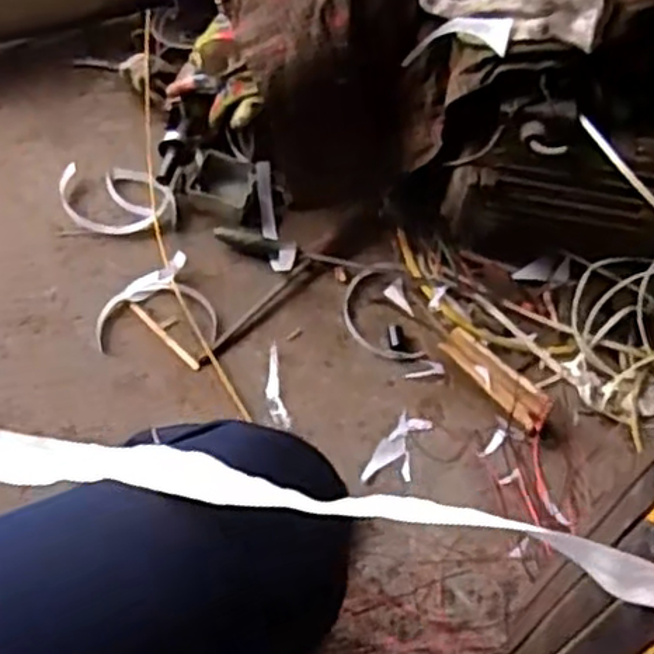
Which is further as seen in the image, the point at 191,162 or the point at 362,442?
the point at 191,162

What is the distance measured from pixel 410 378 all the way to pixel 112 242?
376 mm

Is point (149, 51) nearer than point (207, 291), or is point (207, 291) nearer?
point (207, 291)

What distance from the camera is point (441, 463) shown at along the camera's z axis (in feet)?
3.084

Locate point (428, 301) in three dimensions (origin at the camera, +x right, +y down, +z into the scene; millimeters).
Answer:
(116, -30, 1030)

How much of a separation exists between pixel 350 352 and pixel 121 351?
0.818 feet

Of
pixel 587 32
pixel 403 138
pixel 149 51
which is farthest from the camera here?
pixel 149 51

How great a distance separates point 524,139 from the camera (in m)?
0.932

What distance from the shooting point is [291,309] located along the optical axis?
1.018 meters

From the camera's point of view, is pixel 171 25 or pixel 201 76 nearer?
pixel 201 76

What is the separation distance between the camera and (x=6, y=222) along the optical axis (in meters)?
1.051

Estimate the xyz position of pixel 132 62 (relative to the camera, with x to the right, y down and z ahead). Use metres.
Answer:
(-0.251, -0.341, 1.145)

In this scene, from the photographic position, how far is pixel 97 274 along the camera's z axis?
1019 mm

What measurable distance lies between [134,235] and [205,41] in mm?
237

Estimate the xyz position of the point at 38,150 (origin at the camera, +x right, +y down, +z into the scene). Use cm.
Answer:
(-36.2, -22.1, 111.9)

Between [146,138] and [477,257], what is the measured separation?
43.4 cm

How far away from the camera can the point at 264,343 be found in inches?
39.26

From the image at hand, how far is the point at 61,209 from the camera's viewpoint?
1.055 m

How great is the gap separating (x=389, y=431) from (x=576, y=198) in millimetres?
320

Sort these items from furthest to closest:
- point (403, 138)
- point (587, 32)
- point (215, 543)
1. point (403, 138)
2. point (587, 32)
3. point (215, 543)

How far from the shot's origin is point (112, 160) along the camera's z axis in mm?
1098

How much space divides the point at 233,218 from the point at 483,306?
31.3 centimetres

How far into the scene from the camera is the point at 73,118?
1.145m
